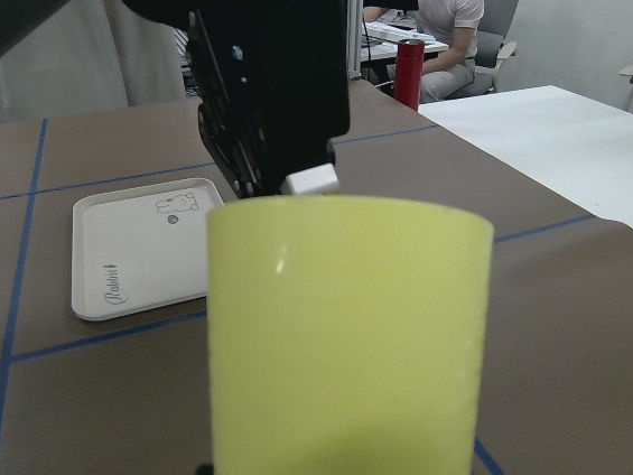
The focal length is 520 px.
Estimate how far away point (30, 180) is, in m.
0.93
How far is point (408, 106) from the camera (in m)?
1.29
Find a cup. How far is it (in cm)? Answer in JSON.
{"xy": [348, 300], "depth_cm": 11.2}
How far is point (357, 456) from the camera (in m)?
0.12
